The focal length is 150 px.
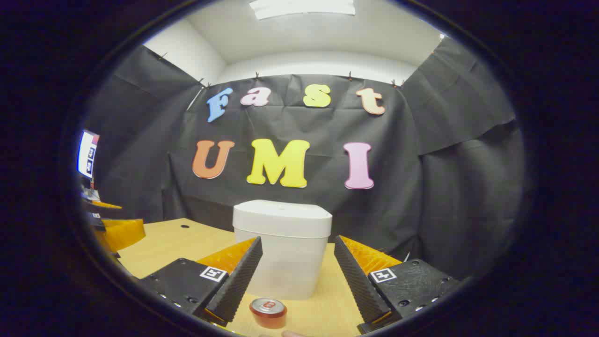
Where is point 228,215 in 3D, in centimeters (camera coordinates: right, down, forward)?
(-43.3, 27.8, 78.9)

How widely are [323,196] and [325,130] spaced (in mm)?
456

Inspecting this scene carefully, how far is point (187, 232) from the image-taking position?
0.573m

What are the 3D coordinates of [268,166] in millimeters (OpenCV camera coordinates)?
(-191, -54, 858)

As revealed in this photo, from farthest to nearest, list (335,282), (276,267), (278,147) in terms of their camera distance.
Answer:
1. (278,147)
2. (335,282)
3. (276,267)

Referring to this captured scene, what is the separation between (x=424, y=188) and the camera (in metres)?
0.675

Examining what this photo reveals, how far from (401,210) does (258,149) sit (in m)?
0.969

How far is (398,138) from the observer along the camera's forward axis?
0.798 meters

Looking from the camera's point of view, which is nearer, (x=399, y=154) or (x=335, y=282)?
(x=335, y=282)

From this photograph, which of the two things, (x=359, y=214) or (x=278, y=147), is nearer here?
(x=359, y=214)

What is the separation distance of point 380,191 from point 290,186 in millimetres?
522

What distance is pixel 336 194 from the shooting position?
0.793 meters

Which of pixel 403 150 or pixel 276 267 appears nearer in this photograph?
pixel 276 267

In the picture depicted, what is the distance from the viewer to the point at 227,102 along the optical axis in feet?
3.192

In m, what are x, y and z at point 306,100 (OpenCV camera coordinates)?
(0.038, -0.599, 0.944)

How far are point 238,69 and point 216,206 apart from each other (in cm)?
170.1

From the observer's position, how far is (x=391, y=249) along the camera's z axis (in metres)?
0.674

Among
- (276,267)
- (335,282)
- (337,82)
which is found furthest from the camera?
(337,82)

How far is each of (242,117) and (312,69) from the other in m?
0.846

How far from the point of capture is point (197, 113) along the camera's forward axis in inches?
37.40

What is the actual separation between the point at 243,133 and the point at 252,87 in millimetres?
514

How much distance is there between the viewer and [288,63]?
1136 millimetres

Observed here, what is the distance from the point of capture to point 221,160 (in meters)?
0.861
